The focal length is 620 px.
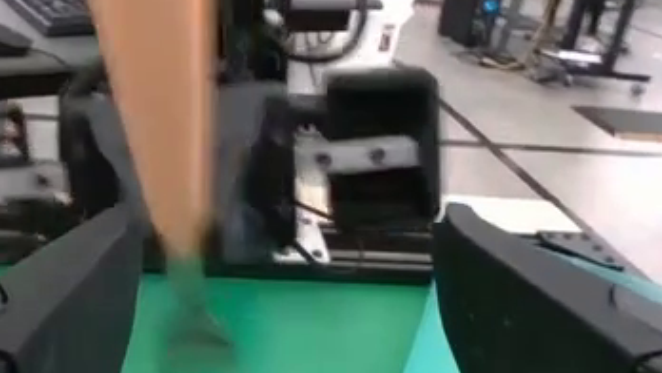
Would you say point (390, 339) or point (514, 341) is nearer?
point (514, 341)

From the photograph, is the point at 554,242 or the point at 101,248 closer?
the point at 101,248

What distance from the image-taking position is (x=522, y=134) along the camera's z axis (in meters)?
3.492

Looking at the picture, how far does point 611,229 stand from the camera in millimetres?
2741

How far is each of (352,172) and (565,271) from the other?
0.162m

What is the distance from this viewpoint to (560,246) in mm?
674

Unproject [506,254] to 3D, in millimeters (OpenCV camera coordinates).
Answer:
(23, 9, 90)

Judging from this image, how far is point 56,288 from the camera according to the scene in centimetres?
7.0

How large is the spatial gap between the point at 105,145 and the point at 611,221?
9.395ft

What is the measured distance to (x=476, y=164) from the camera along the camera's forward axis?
3084 millimetres

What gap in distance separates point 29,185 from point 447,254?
6.61 inches

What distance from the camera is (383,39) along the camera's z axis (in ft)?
11.736

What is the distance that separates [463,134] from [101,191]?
326.0 cm

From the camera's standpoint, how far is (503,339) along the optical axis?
90 mm

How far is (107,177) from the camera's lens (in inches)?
8.25

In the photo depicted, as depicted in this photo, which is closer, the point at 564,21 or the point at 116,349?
the point at 116,349

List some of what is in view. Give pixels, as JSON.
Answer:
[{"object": "handle", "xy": [145, 29]}]

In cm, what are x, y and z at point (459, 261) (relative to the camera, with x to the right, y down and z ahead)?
(1.9, 1.1, 10.0)
